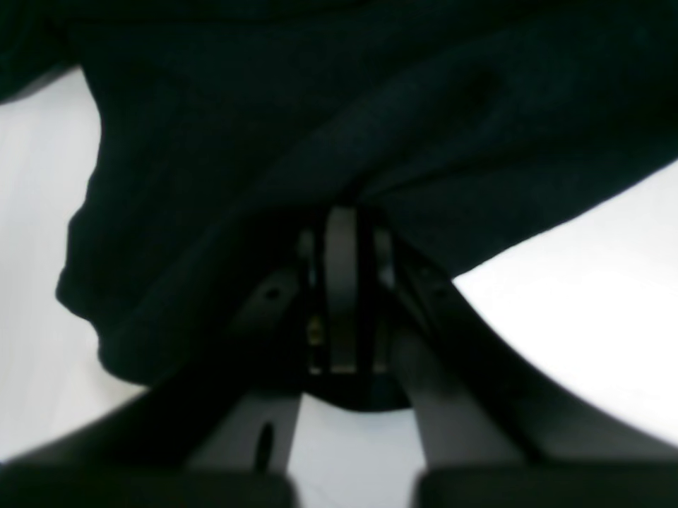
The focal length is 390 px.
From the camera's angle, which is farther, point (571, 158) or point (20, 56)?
point (20, 56)

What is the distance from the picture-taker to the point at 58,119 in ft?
0.698

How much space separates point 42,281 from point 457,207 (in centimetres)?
21.6

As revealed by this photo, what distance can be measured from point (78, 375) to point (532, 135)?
9.46 inches

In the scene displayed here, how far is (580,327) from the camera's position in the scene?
0.164 m

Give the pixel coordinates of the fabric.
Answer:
(357, 128)

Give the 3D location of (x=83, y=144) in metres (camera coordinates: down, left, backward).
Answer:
(-0.057, 0.133, -0.208)

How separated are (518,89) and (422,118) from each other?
0.035 meters

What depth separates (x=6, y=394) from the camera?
218 mm

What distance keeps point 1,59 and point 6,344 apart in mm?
150

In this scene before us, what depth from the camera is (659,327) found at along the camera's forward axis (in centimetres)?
15.6

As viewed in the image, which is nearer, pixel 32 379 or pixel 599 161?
pixel 599 161

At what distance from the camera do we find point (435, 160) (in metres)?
0.135

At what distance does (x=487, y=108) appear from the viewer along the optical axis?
134mm

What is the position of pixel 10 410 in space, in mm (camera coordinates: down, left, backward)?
(85, 178, -217)

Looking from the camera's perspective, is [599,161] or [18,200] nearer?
[599,161]

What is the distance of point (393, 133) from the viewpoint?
0.134 m

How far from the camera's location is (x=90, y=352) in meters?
0.203
